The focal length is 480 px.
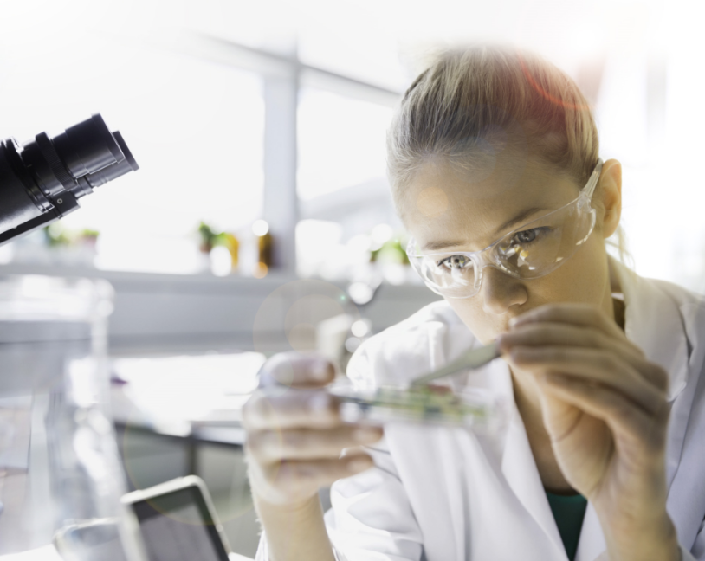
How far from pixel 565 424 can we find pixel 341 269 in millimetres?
202

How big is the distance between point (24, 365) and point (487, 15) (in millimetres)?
366

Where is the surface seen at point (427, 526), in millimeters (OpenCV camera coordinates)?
(62, 203, 399)

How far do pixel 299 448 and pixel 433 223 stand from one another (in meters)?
0.15

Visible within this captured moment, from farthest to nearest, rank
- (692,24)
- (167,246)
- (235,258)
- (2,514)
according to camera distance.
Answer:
1. (235,258)
2. (167,246)
3. (2,514)
4. (692,24)

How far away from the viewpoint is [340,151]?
31 cm

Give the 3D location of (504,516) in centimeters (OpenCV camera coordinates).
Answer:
(10, 16, 32)

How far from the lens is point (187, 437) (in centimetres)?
42

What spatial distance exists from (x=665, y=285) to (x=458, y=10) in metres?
0.19

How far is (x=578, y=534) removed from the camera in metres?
0.27

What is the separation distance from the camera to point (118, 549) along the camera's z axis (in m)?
0.31

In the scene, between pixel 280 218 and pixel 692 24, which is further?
pixel 280 218

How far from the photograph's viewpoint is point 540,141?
0.87ft

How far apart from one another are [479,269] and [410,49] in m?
0.14

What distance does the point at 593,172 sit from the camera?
0.92ft

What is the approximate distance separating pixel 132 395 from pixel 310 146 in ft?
0.82

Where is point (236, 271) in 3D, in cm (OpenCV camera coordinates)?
(-36, -3, 153)

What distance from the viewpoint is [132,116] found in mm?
315

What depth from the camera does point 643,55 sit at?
27 centimetres

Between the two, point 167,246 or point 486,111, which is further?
point 167,246

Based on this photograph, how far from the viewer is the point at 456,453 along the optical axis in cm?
32

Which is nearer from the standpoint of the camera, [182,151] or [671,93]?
[671,93]

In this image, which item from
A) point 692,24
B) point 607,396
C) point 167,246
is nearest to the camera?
point 607,396
